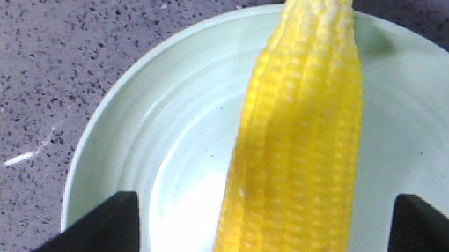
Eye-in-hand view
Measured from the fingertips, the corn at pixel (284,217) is 16mm away.
